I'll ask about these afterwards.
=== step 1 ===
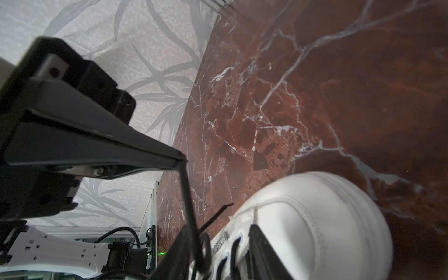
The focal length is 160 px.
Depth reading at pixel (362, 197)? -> Approx. 8.6 cm.
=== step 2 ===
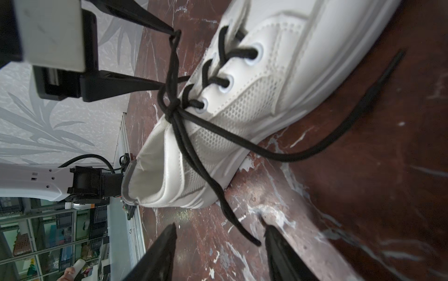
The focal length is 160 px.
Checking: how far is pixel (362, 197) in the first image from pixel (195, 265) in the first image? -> Approx. 9.7 cm.
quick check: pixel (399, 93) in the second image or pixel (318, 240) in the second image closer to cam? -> Pixel (399, 93) in the second image.
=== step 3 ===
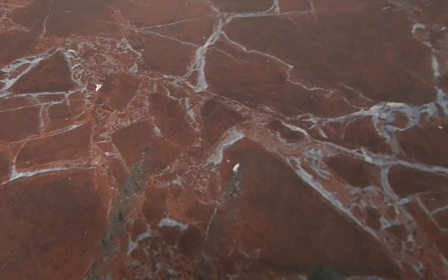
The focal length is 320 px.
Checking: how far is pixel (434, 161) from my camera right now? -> Approx. 23.0 cm.
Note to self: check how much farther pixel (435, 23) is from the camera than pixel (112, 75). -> Approx. 9.0 cm.
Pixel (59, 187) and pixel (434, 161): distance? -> Approx. 21.8 cm.
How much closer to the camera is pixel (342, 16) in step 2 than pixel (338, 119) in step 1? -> 7.0 cm.
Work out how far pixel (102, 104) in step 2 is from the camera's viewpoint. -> Approx. 62.7 cm.
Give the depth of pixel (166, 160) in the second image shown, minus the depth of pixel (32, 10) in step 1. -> -32.8 cm.
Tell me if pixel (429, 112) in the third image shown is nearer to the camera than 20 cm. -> No.
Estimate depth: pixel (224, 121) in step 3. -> Approx. 21.5 cm.
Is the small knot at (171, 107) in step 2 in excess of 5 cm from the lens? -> Yes.
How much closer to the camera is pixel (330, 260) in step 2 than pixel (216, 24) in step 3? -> 16.8 cm.
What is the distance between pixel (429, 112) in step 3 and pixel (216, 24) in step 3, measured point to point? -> Approx. 15.2 cm.
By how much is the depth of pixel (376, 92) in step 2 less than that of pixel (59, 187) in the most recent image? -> 8.7 cm.
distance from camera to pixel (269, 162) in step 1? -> Approx. 18.4 cm.
